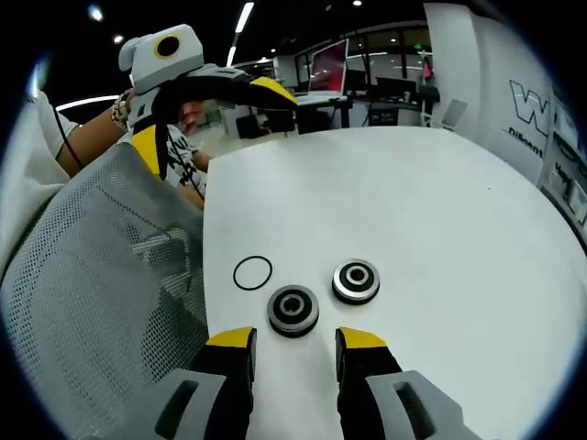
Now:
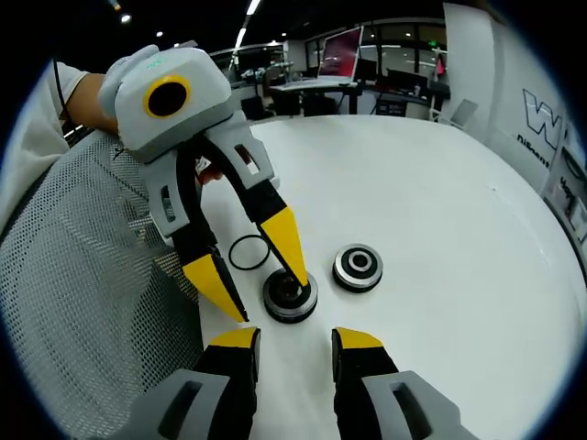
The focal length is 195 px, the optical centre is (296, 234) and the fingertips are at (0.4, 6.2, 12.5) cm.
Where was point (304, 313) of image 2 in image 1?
[306, 327]
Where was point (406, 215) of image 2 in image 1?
[401, 226]
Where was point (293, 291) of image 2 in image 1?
[296, 307]
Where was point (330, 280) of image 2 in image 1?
[330, 294]
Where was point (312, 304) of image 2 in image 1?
[314, 318]
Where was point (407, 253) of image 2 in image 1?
[403, 263]
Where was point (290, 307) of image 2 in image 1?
[293, 322]
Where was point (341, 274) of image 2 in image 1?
[340, 289]
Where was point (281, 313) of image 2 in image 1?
[284, 329]
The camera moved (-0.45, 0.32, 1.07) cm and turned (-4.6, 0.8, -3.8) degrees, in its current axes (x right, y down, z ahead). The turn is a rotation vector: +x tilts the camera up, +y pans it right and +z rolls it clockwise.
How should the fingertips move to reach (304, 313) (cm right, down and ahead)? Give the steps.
In image 1: (306, 327)
Lens distortion: small
With the camera's turn undone = (306, 327) rotated by (4.6, -0.8, 3.8) degrees = (298, 309)
Shift in x = 298 - 304 = -6 px, too small to triangulate
Estimated depth: about 13.2 cm
Right of the camera: about 0.6 cm
Down from the camera: about 5.7 cm
From the fingertips = (right, down, depth) - fingertips = (0.6, 5.7, 13.2) - (0.4, 6.2, 12.5) = (0.2, -0.5, 0.7) cm
Between the fingers? maybe
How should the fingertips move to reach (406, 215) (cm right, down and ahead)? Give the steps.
In image 1: (401, 226)
Lens distortion: too large to triangulate
Estimated depth: about 21.4 cm
Right of the camera: about 13.8 cm
Down from the camera: about -2.3 cm
From the fingertips = (right, down, depth) - fingertips = (13.8, -2.3, 21.4) - (0.4, 6.2, 12.5) = (13.4, -8.5, 8.9) cm
Between the fingers? no
